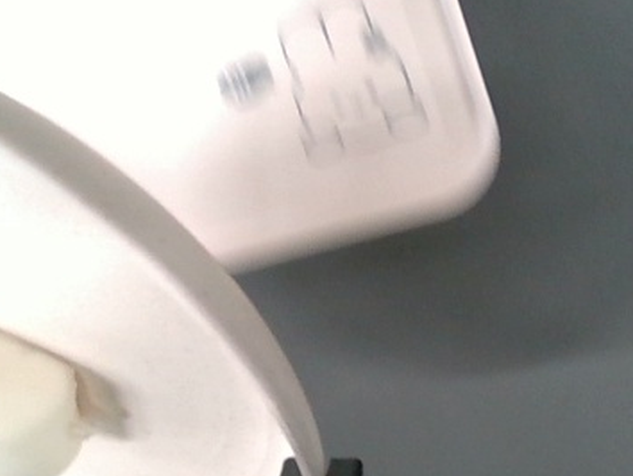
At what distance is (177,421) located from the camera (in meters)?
0.167

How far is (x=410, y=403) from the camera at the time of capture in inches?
14.14

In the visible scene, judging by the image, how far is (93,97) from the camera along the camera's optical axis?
1.086ft

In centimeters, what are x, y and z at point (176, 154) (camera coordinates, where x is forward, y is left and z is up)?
(33.1, 6.6, 3.9)

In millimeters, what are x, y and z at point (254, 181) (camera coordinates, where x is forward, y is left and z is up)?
(325, 28, 26)

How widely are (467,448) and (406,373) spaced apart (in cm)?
5.5

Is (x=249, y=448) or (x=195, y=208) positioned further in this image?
(x=195, y=208)

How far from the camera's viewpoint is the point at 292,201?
0.324 meters

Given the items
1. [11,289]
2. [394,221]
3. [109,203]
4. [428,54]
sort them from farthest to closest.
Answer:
[394,221]
[428,54]
[11,289]
[109,203]

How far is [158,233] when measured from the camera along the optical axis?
0.124 metres

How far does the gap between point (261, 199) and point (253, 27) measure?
7.7cm

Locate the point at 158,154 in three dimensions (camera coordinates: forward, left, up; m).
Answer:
(0.334, 0.075, 0.039)

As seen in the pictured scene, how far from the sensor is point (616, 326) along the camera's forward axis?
30.8cm

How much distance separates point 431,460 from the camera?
37.2 cm

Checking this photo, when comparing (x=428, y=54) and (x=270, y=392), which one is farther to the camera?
(x=428, y=54)

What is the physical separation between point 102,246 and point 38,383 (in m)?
0.050

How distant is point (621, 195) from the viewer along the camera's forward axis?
0.282m

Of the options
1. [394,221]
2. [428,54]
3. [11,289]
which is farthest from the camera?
[394,221]

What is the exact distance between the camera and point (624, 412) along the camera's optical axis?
0.325m

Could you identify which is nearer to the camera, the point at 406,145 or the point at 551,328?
the point at 406,145

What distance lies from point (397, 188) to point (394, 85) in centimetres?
4.6

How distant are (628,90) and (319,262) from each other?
0.157m

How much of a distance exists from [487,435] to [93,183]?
291 mm
